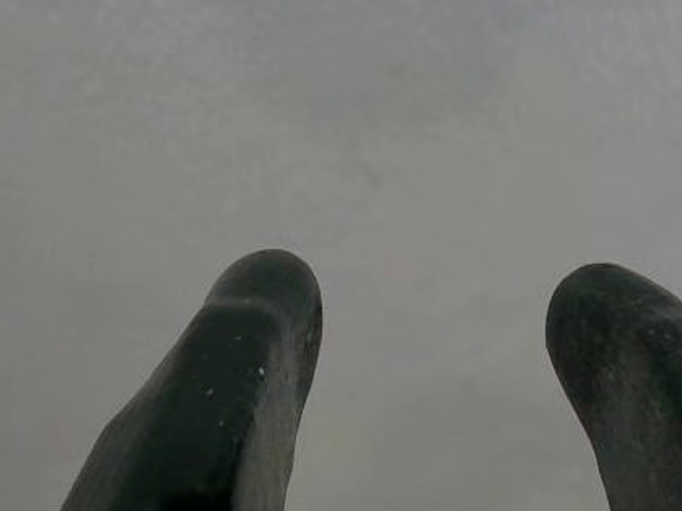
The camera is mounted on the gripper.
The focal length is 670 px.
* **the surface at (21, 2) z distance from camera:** 20 cm
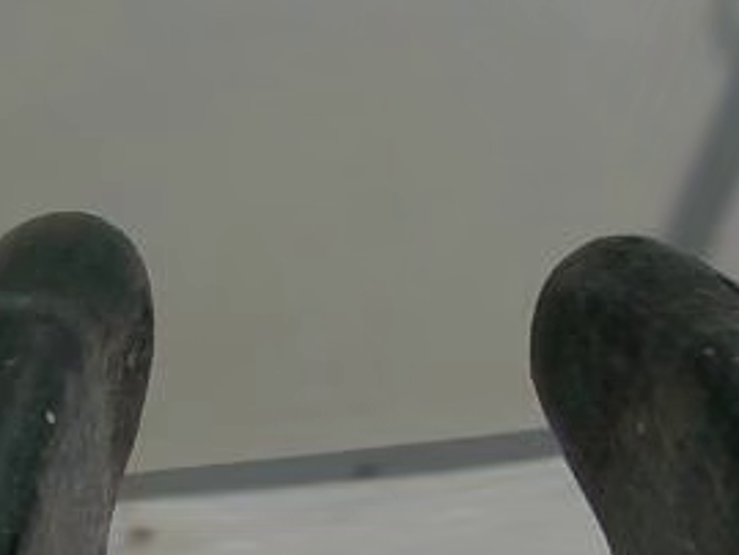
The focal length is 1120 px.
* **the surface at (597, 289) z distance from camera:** 10 cm
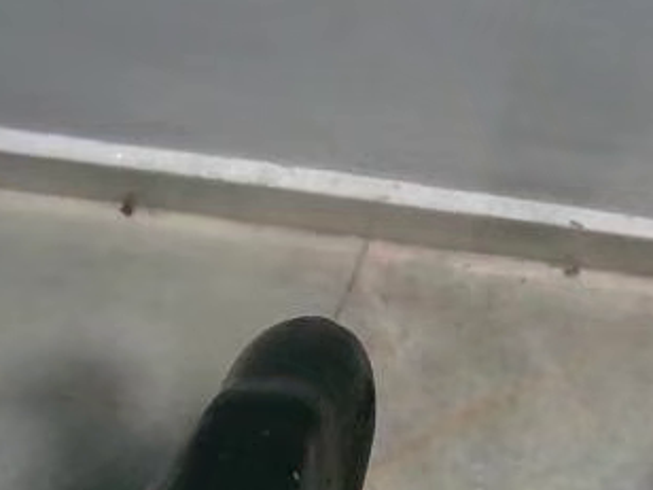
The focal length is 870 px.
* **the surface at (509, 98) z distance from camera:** 53 cm
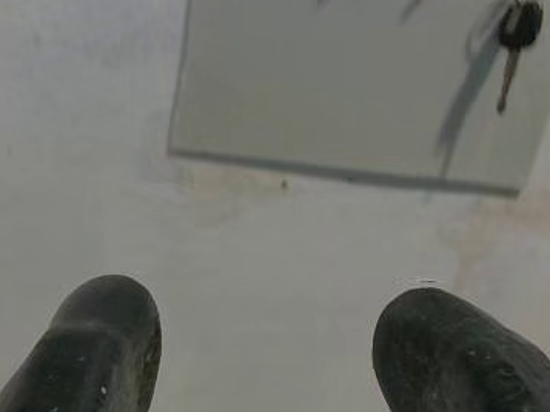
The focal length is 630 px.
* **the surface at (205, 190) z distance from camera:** 47 cm
